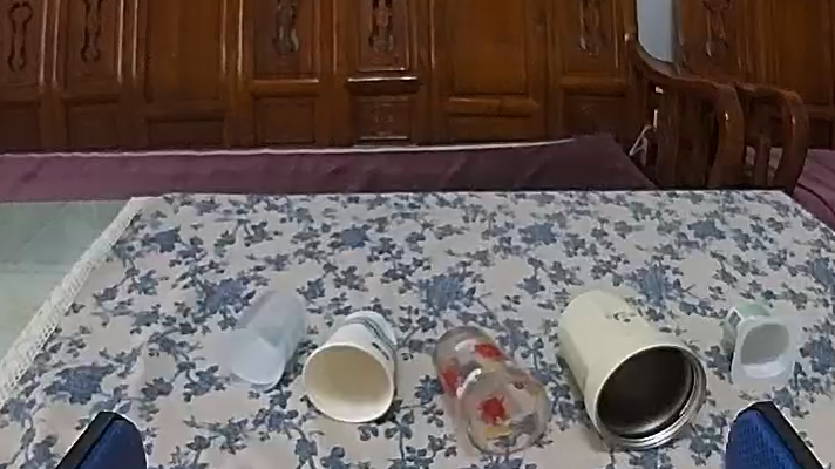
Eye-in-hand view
If the small pale cup at [757, 341] and the white paper cup at [351, 367] traded places, would the small pale cup at [757, 341] then be on the right or left of the white paper cup at [351, 367] in the photo?
=> left
Which way should I slide the picture under the crop box to centre the frosted plastic cup at [265, 338], right or left?
=> right
Suppose the white paper cup at [351, 367] gets carried past the small pale cup at [757, 341] to its far side. Would it go right or left across the image?
=> right
